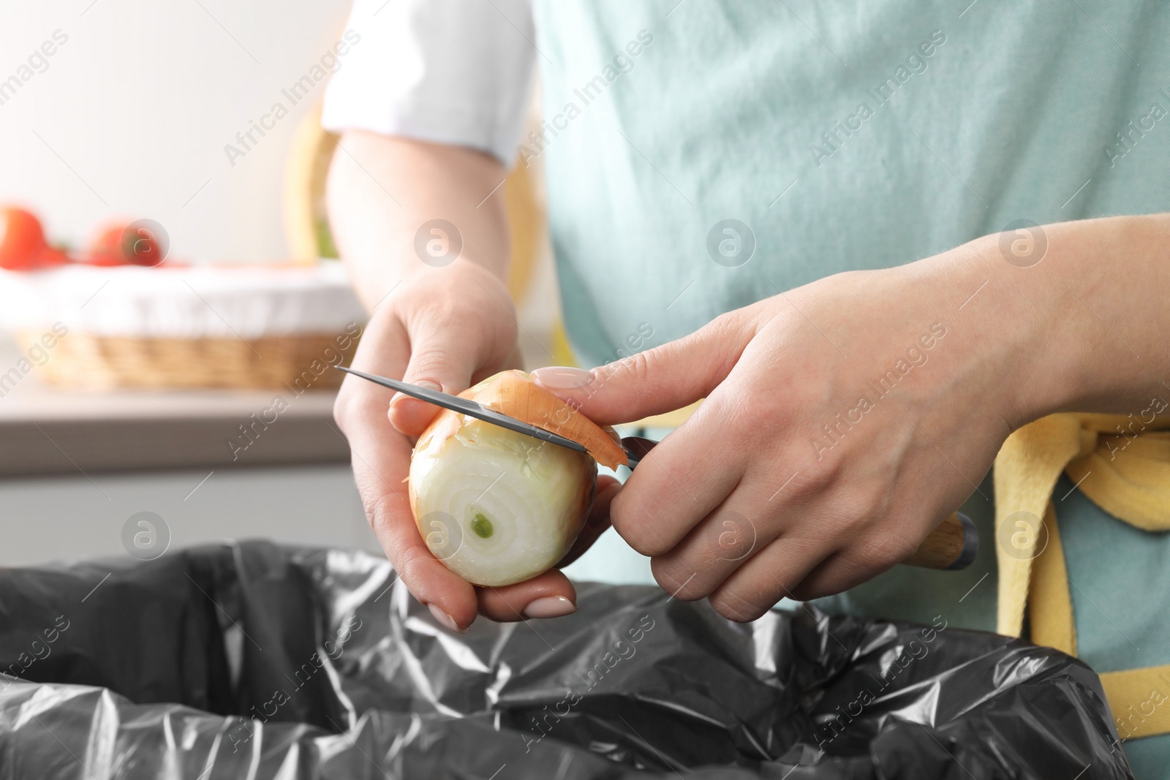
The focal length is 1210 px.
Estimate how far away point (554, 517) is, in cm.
39.5
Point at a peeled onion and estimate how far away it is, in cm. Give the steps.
Location: (506, 483)
Opposite edges: (444, 563), (567, 403)
Size in pixels = √((567 - 444)² + (563 - 403)²) = 202 px
True size ≈ 6.5 cm
Distance = focal length · true size / size in pixels = 1210 · 6.5 / 202 = 38.9 cm
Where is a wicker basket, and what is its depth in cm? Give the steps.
Location: (194, 362)
Opposite edges: (19, 343), (349, 359)
Size in pixels = √((349 - 19)² + (359 - 343)²) = 330 px
True size ≈ 22.9 cm
Distance = focal length · true size / size in pixels = 1210 · 22.9 / 330 = 84.0 cm
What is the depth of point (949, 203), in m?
0.437
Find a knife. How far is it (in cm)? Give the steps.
Location: (928, 553)
Opposite edges: (333, 366), (975, 553)
Size in pixels = √((975 - 333)² + (553 - 366)²) = 669 px
True size ≈ 22.1 cm
Distance = focal length · true size / size in pixels = 1210 · 22.1 / 669 = 40.0 cm
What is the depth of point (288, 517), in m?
0.928
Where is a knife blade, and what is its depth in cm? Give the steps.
Location: (467, 409)
Opposite edges: (333, 366), (586, 450)
Size in pixels = √((586 - 333)² + (450 - 366)²) = 267 px
True size ≈ 8.1 cm
Distance = focal length · true size / size in pixels = 1210 · 8.1 / 267 = 36.7 cm
